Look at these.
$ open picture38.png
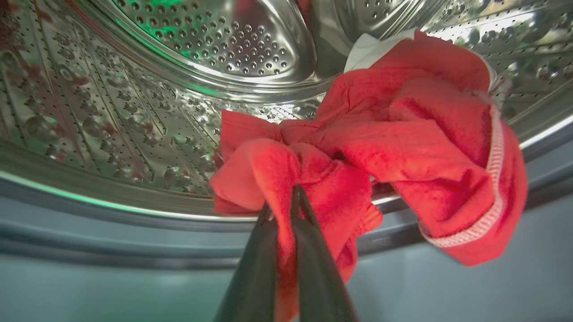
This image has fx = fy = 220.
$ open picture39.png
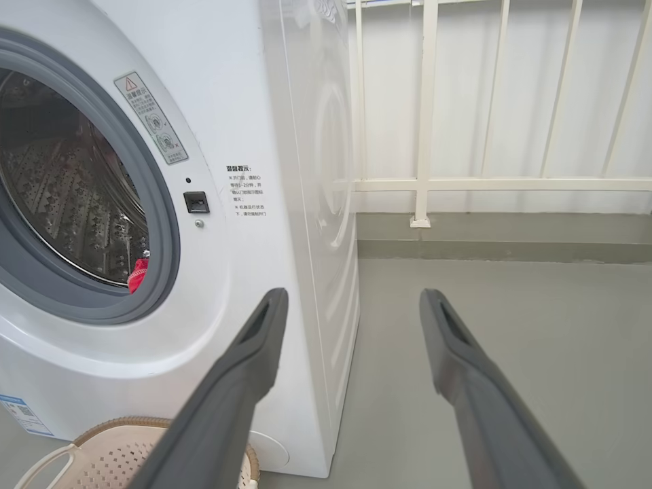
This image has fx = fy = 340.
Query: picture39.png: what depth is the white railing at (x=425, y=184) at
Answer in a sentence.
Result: It's roughly 124.2 centimetres from the lens.
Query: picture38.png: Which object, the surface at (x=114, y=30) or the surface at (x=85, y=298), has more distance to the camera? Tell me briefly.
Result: the surface at (x=114, y=30)
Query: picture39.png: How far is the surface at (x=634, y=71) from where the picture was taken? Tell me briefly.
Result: 94.5 centimetres from the camera.
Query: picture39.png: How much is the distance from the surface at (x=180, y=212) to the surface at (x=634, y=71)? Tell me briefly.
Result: Roughly 131.3 centimetres in a straight line.
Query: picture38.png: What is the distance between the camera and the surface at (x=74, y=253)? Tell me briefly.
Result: 11.1 centimetres from the camera.
